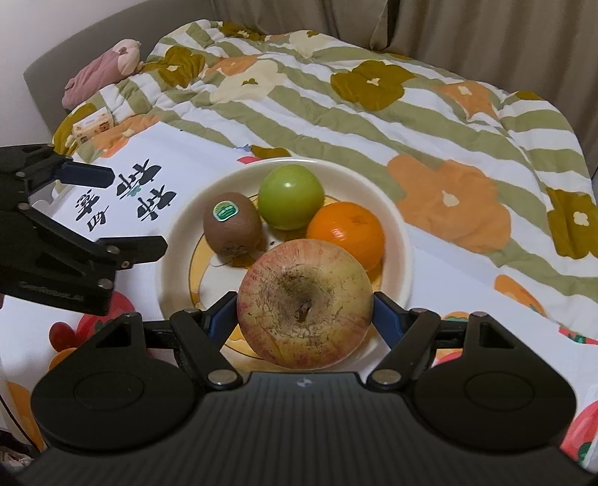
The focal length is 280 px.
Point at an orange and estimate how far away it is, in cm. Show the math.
Position in the image: (347, 225)
Opposite edges: (317, 212), (383, 249)
Size in pixels = sqrt((383 - 317)**2 + (249 - 212)**2) = 76 px
Physical size ~ 5.7 cm
Distance from the camera = focal length * physical size / size in pixels = 280 * 5.7 / 76 = 21.0 cm
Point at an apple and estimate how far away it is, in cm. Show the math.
Position in the image: (304, 301)
Opposite edges: (237, 304), (372, 304)
Size in pixels = 372 - 237 = 135 px
Physical size ~ 6.1 cm
Distance from the camera = focal length * physical size / size in pixels = 280 * 6.1 / 135 = 12.7 cm
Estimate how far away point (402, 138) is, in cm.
60.5
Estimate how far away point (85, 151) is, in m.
0.681
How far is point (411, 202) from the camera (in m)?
0.490
